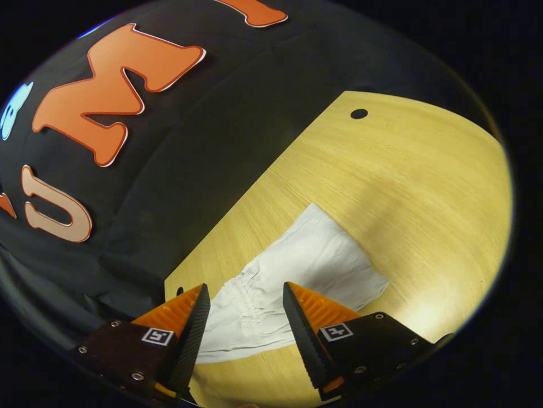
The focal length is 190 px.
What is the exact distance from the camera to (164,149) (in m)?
0.33

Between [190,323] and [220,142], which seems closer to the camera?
[190,323]

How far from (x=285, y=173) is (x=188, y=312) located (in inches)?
17.96

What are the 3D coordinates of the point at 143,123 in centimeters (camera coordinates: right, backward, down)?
(-25.2, -26.6, -19.3)

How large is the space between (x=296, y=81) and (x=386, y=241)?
470mm

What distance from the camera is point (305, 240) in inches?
13.21

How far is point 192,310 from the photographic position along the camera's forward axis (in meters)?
0.09

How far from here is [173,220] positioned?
478mm

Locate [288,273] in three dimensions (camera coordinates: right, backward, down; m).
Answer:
(0.036, -0.322, 0.149)

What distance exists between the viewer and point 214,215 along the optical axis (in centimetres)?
55.4

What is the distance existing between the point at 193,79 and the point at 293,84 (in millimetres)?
259

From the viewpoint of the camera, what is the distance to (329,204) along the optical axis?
1.185ft

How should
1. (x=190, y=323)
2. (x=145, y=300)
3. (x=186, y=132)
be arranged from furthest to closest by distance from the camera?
(x=145, y=300), (x=186, y=132), (x=190, y=323)

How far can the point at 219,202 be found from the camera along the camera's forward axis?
53.0 cm

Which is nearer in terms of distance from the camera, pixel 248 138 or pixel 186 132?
pixel 186 132

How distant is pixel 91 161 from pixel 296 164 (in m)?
0.52

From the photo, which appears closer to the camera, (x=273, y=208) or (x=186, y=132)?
(x=186, y=132)

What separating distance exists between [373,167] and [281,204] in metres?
0.24

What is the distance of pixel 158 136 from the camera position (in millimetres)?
305

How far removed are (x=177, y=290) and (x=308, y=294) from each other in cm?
65.2

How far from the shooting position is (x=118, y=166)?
0.29 m

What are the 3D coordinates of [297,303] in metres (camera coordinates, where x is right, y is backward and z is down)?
(0.021, -0.105, 0.075)

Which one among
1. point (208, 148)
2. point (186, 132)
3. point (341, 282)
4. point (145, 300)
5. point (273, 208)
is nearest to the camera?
point (341, 282)
